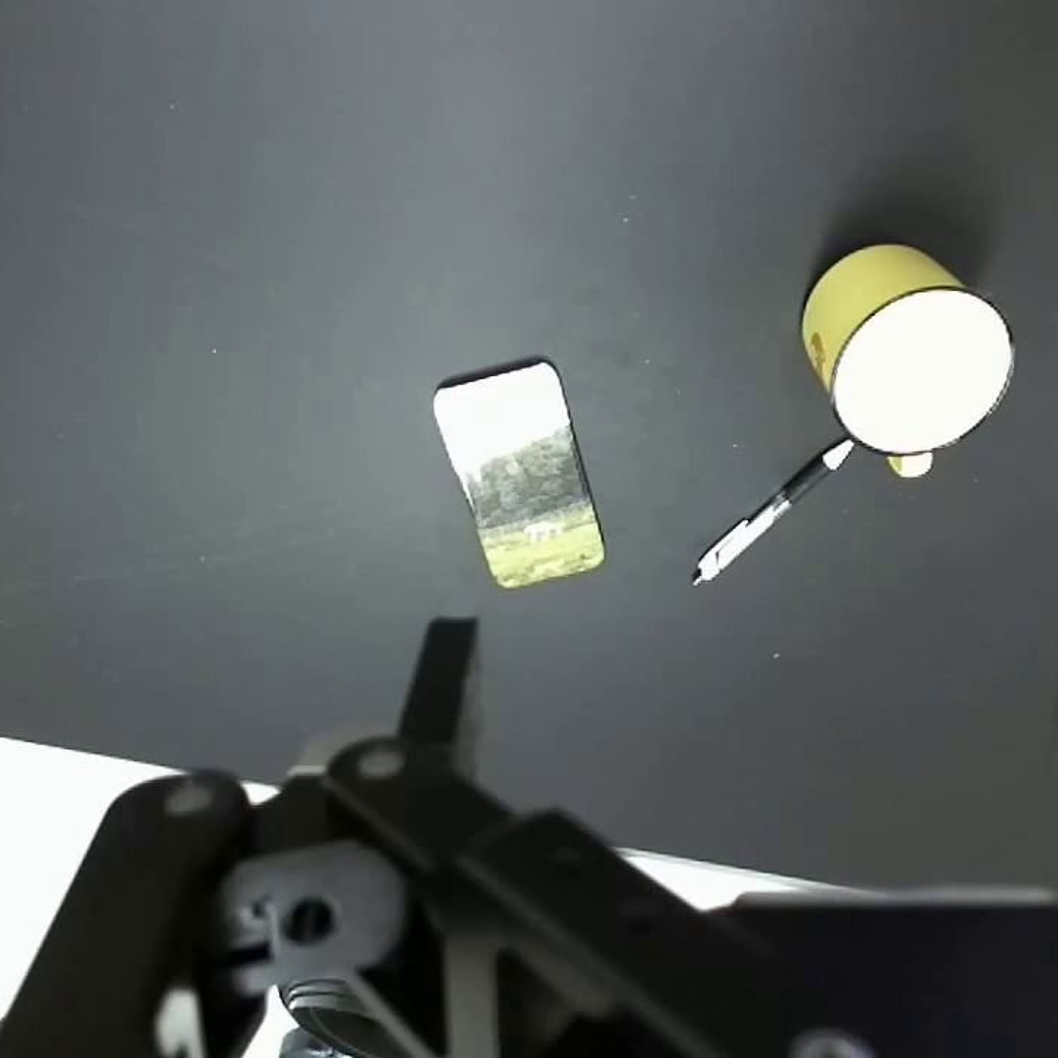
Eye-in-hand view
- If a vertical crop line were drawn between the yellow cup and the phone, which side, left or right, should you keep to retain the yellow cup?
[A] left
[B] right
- [B]
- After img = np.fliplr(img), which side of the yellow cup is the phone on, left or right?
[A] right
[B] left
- [A]
